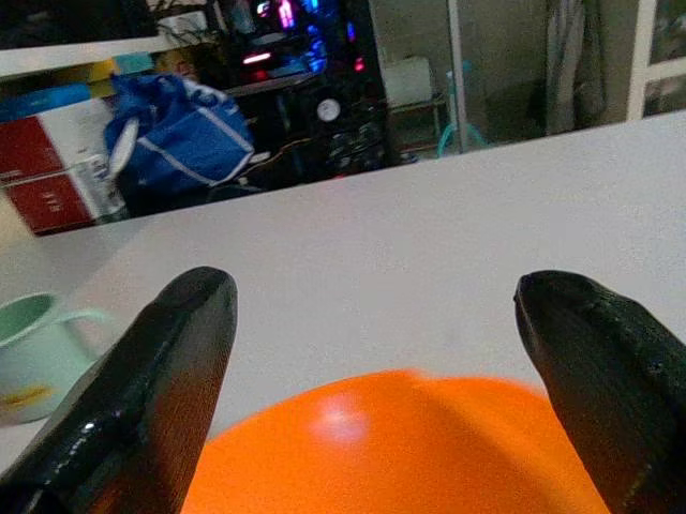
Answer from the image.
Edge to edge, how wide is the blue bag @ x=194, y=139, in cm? About 25.9 cm
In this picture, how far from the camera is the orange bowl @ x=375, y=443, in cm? About 19.5 cm
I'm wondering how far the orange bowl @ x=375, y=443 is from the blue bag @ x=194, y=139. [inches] About 28.7 in
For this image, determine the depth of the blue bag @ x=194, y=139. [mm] About 800 mm
